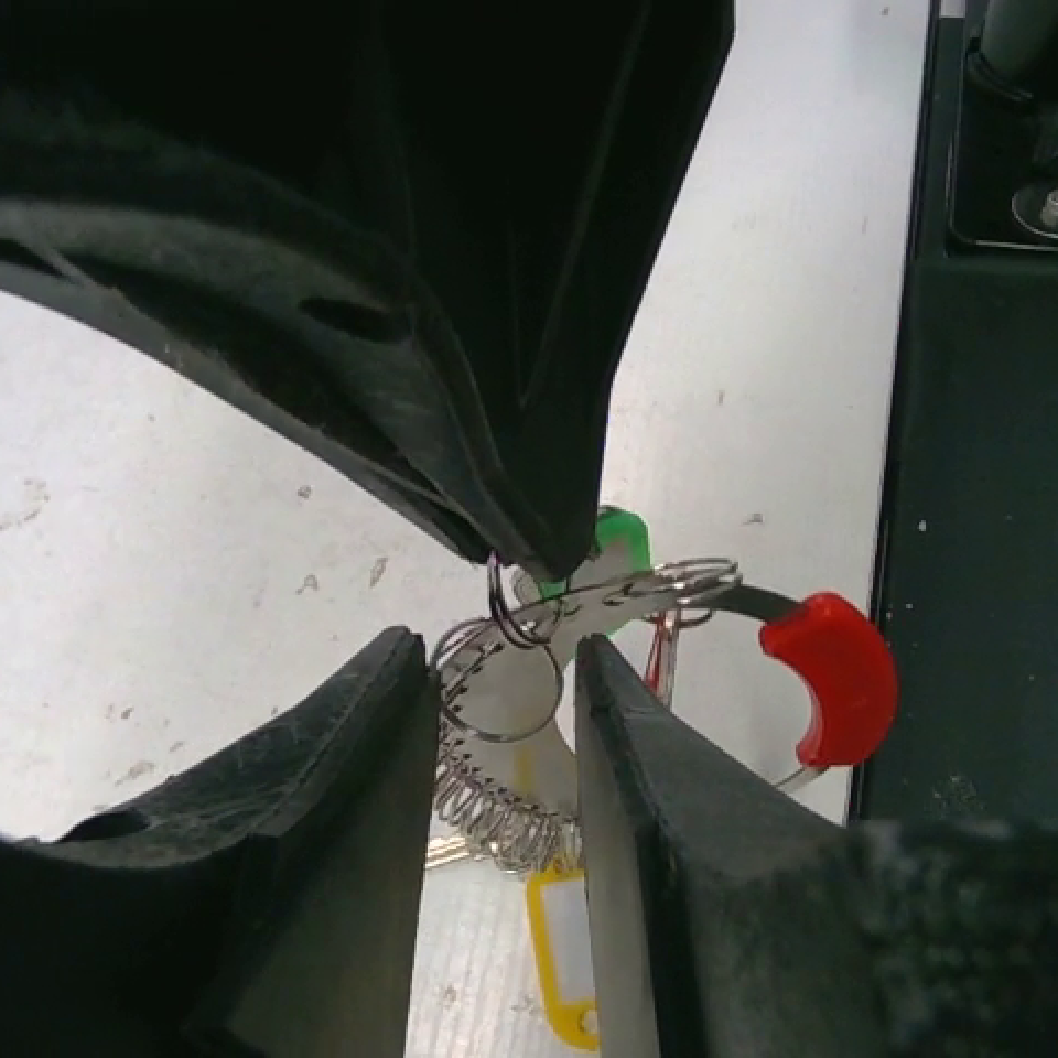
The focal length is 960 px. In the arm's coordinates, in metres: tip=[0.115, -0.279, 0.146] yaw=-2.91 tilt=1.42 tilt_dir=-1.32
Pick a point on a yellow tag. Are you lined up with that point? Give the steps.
Yellow tag: at (558, 887)
Spot straight below the gripper: (497, 649)
Gap right in the image ~ -0.005 m (measured in the arm's xy plane; from this camera angle, the point appears right of the landing spot)
Gap up in the image ~ -0.010 m
Image right, in the arm's axes = (cos(yaw), sin(yaw)) = (cos(-2.91), sin(-2.91)) = (-0.973, -0.230)
Image up, in the arm's axes = (-sin(yaw), cos(yaw)) = (0.230, -0.973)
Move = gap right * image right + gap up * image up = -0.005 * (-0.973, -0.230) + (-0.010) * (0.230, -0.973) = (0.003, 0.011) m
New position = tip + move = (0.115, -0.279) + (0.003, 0.011) = (0.118, -0.268) m
Length of the move = sqrt(0.003**2 + 0.011**2) = 0.011 m
Lined up (within 0.02 m)? 0.011 < 0.02, so yes
